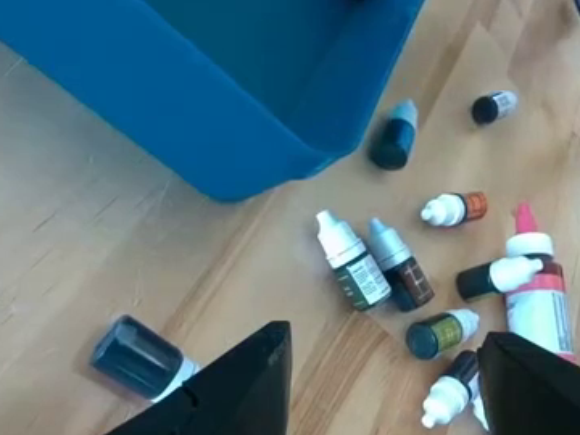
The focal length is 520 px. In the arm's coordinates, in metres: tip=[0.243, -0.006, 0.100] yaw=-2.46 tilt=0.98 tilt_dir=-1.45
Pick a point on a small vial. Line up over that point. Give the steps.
Small vial: at (140, 356)
Going straight down, the gripper lands at: (179, 410)
Offset right in the picture ≈ -0.022 m
Offset up in the picture ≈ 0.013 m
Picture right, in the arm's axes = (cos(yaw), sin(yaw)) = (cos(-2.46), sin(-2.46)) = (-0.777, -0.630)
Picture up, in the arm's axes = (-sin(yaw), cos(yaw)) = (0.630, -0.777)
Move = offset right × picture right + offset up × picture up = -0.022 × (-0.777, -0.630) + 0.013 × (0.630, -0.777) = (0.025, 0.004) m
Goal = tip + move = (0.243, -0.006) + (0.025, 0.004) = (0.268, -0.002) m
Distance to move = √(0.025² + 0.004²) = 0.025 m
Lined up before moving (within 0.02 m)? 0.025 ≥ 0.02, so no
